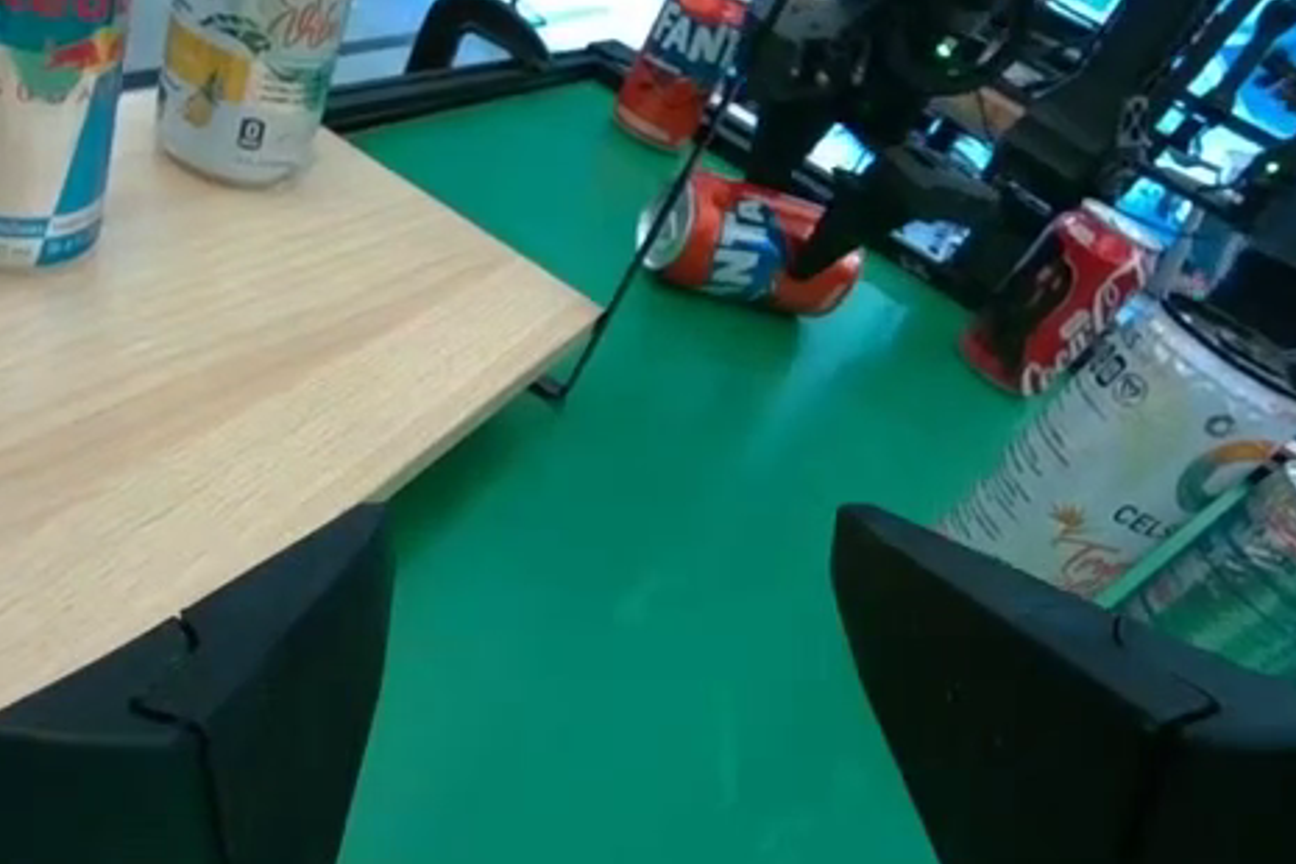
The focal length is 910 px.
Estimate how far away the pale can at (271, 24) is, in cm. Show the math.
True span ≈ 5.4 cm
Edge pixels: (172, 9), (342, 36)
Span in pixels = √((342 - 172)² + (36 - 9)²) = 172 px
Depth = focal length × true span / span in pixels = 910 × 5.4 / 172 = 28.6 cm
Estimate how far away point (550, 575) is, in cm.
31.7
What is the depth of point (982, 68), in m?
0.436
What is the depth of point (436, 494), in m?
0.326
